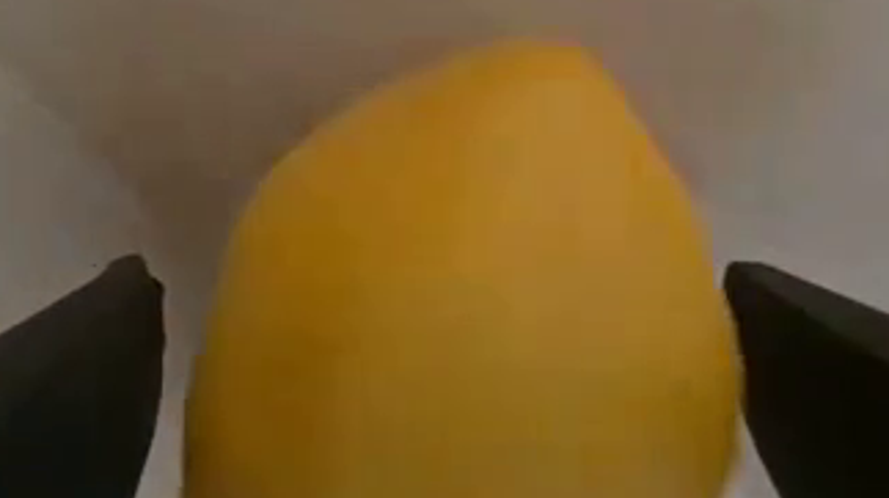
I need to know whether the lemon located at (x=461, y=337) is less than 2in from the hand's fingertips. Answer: yes
